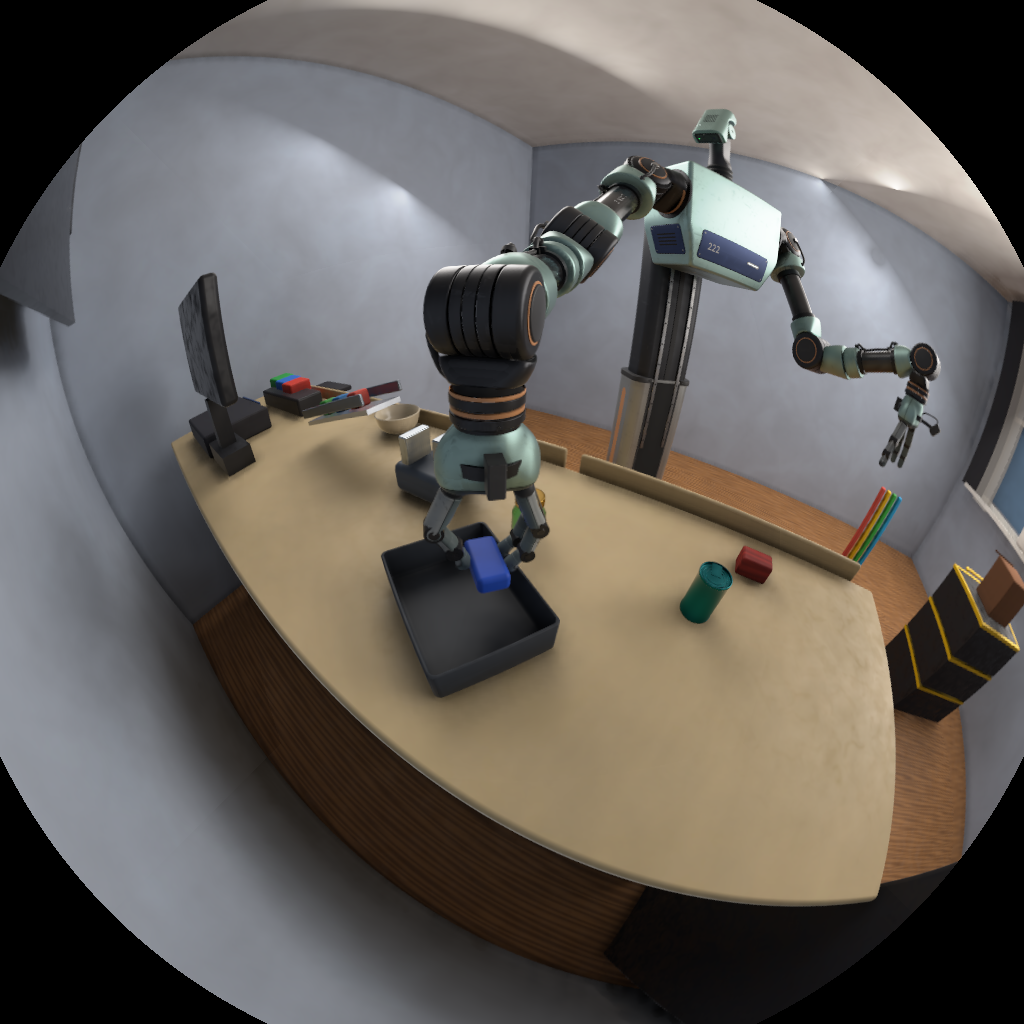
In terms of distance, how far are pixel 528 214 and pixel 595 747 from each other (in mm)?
3326

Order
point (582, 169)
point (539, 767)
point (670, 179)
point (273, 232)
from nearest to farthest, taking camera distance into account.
1. point (539, 767)
2. point (670, 179)
3. point (273, 232)
4. point (582, 169)

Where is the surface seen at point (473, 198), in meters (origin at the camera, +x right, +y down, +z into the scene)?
(-0.262, -2.132, 1.624)

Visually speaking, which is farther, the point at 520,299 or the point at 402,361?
the point at 402,361

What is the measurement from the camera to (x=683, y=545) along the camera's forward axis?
0.487m

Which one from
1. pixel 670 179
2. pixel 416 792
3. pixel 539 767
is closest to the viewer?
pixel 539 767

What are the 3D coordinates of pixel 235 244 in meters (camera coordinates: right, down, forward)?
(-1.111, -1.075, 0.739)

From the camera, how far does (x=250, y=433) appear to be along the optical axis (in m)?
0.771

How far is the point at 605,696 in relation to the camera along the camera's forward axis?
30.3 cm

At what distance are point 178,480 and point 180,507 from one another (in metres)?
0.122

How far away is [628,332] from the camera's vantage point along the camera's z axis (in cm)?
236.3

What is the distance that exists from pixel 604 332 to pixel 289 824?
3289 mm

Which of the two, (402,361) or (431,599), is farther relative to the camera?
(402,361)

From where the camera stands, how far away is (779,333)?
1.693m

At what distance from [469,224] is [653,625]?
2528 mm

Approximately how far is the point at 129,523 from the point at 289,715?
3.388 feet

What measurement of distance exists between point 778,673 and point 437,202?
8.192ft

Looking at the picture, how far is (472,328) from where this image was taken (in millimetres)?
191

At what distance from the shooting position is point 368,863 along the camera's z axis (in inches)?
22.00

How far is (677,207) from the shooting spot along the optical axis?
17.13 inches

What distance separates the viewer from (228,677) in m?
0.967

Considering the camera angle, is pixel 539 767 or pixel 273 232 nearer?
pixel 539 767

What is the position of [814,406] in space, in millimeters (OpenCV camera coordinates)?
(2287, -798, 1780)
